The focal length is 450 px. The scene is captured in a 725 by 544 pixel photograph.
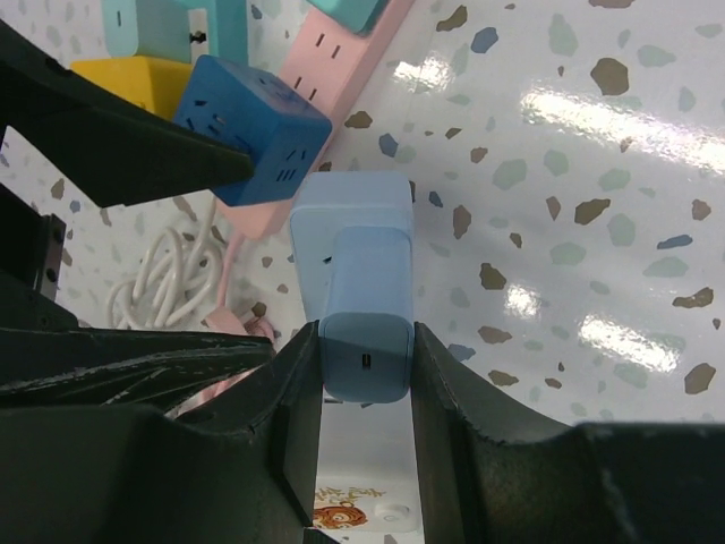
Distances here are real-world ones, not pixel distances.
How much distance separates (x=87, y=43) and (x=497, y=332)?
40.0cm

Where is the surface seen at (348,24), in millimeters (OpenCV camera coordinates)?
(-12, -130, 227)

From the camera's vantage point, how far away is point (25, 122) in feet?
0.54

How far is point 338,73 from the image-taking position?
0.26 metres

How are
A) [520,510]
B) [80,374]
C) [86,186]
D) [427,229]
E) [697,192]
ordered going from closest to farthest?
1. [520,510]
2. [80,374]
3. [86,186]
4. [697,192]
5. [427,229]

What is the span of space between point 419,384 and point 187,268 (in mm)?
279

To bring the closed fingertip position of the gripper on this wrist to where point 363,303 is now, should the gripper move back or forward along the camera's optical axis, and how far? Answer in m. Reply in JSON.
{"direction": "back", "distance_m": 0.024}

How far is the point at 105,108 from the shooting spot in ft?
0.55

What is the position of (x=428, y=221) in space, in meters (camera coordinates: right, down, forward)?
(0.037, -0.037, 0.290)

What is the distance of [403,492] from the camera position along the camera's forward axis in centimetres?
35.0

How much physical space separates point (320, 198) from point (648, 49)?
7.69 inches

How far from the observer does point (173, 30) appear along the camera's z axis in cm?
27.8

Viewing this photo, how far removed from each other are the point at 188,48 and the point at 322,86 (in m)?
0.10

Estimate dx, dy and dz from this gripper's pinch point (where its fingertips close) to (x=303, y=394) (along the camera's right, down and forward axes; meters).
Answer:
(-0.015, 0.010, -0.042)

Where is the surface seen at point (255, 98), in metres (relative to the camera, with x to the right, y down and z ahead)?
(-0.058, -0.090, 0.220)

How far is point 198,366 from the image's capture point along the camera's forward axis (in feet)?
0.48

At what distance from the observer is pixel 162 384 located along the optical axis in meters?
0.14

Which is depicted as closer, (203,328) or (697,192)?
(697,192)

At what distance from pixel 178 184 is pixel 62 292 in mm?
352

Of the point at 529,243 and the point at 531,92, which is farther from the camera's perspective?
the point at 529,243

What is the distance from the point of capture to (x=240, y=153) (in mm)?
199

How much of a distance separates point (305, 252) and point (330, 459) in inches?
10.40

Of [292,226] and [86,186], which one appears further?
[86,186]

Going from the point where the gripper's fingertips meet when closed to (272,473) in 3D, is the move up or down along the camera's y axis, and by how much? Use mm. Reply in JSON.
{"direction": "down", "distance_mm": 17}

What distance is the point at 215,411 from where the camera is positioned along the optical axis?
0.08 metres

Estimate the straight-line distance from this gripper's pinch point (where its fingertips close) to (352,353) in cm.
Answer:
2.0

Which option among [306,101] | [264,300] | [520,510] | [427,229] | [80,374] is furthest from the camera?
[264,300]
